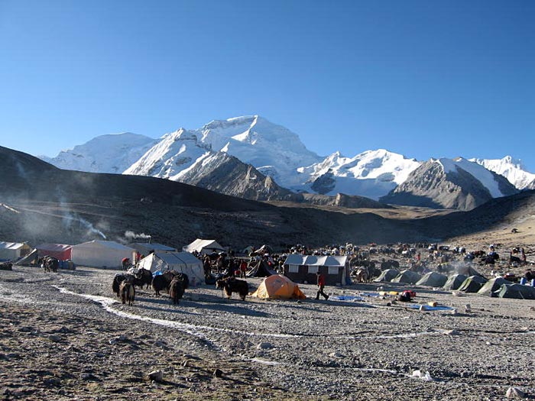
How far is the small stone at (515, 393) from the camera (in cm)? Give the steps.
Edges: (505, 393), (525, 393)
True size ~ 36.7 cm
Apparent size = 525 - 505 = 20 px
Focal length ~ 540 px
Depth = focal length * true size / apparent size = 540 * 36.7 / 20 = 990.9 cm
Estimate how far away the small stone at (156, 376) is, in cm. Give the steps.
Edges: (147, 375), (163, 375)
True size ~ 28.9 cm
Apparent size = 163 - 147 = 16 px
Depth = focal length * true size / apparent size = 540 * 28.9 / 16 = 975.4 cm
